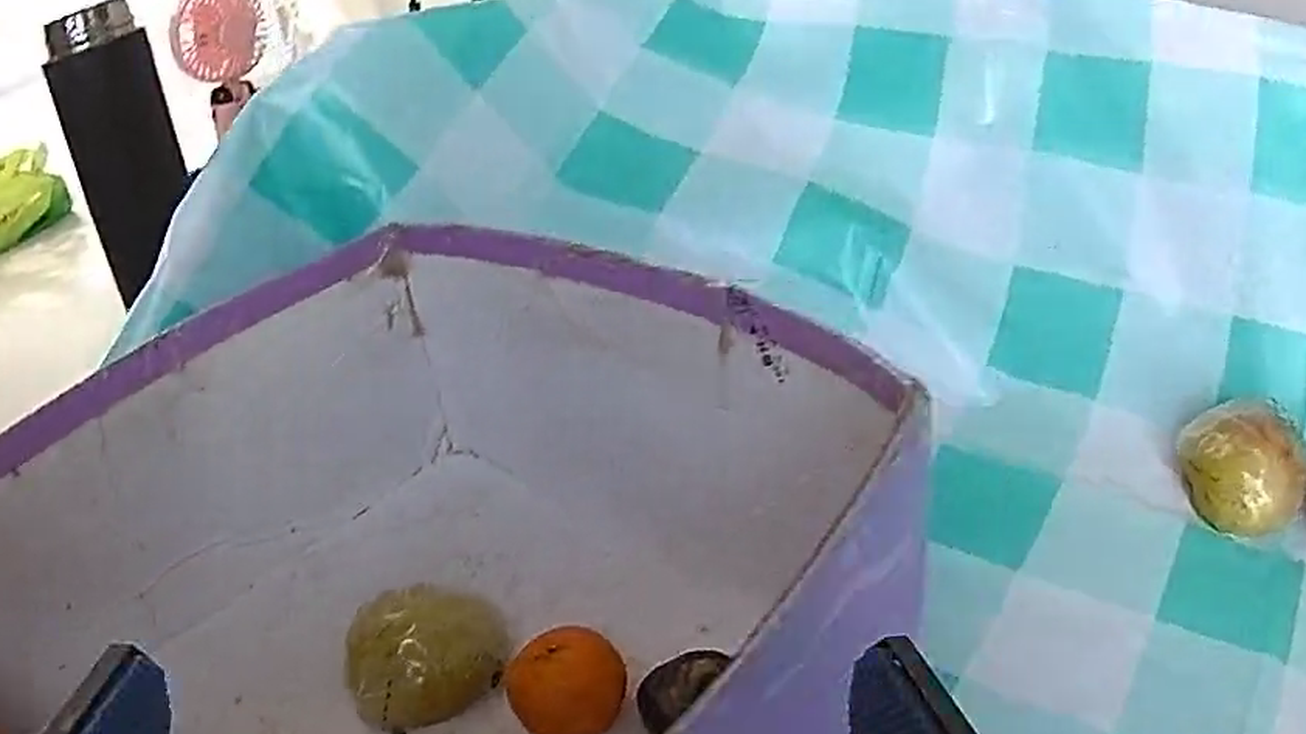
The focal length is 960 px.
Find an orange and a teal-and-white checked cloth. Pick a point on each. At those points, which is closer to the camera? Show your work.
Orange: pixel (562, 678), depth ≈ 28.9 cm
Teal-and-white checked cloth: pixel (1105, 216), depth ≈ 38.4 cm
Compare the depths: 28.9 < 38.4
Closer to the camera: orange
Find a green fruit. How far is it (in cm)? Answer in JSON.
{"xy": [1243, 461], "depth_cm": 29.3}
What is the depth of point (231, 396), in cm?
37.4
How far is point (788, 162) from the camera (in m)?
0.469
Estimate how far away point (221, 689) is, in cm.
35.2
